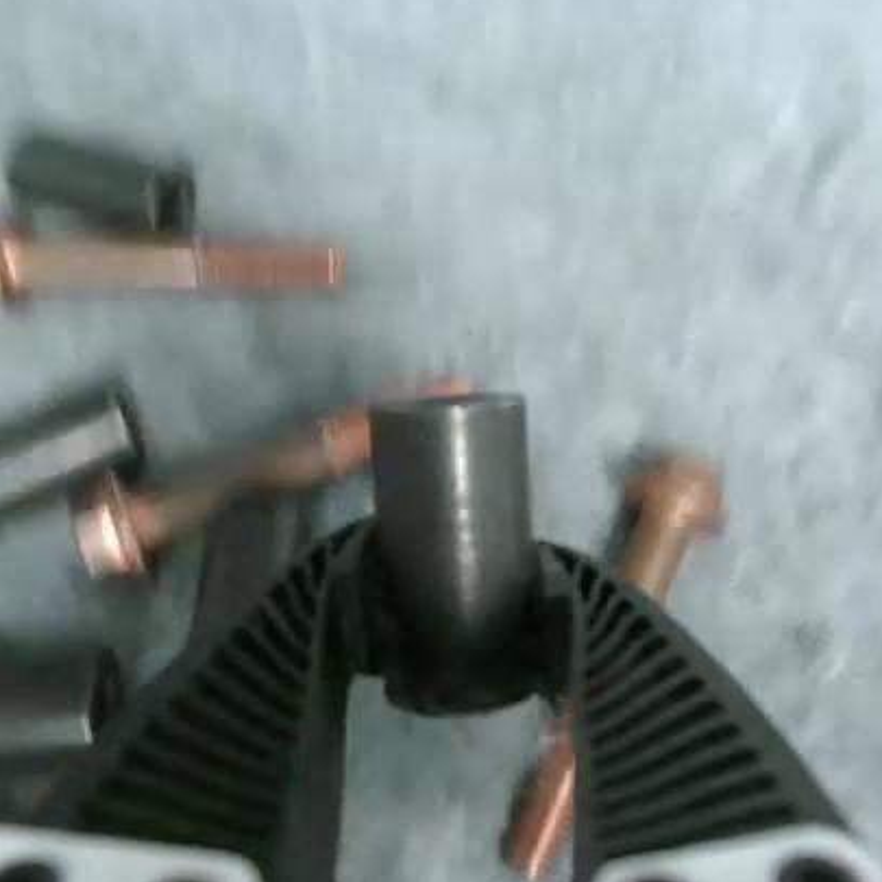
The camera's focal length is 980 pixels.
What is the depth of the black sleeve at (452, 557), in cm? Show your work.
Actual span ≈ 3.7 cm
Edges: (442, 401), (463, 712)
Apparent span = √((463 - 442)² + (712 - 401)²) = 312 px
Depth = focal length · actual span / apparent span = 980 · 3.7 / 312 = 11.6 cm
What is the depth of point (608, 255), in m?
0.21
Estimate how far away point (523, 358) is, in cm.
19.7
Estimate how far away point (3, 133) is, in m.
0.21
